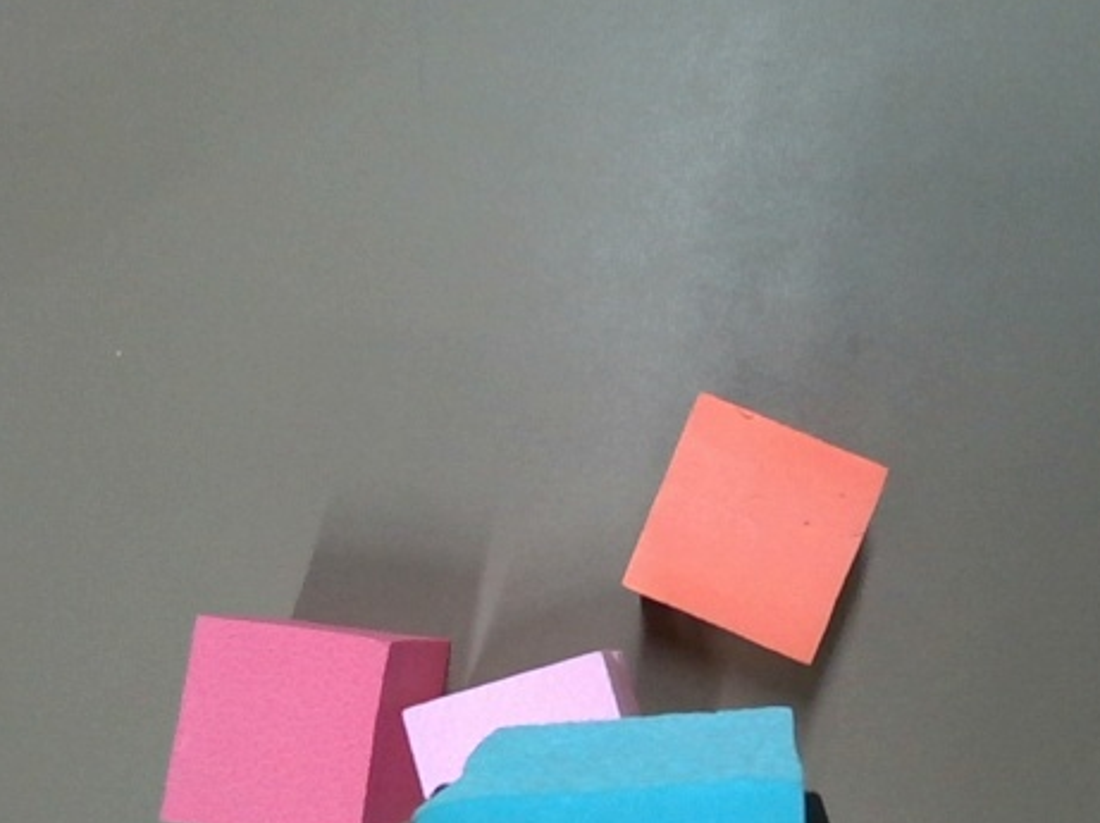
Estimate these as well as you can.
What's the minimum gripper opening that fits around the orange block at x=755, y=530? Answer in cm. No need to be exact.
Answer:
6
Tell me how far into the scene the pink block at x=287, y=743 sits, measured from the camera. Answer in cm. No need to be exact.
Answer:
27
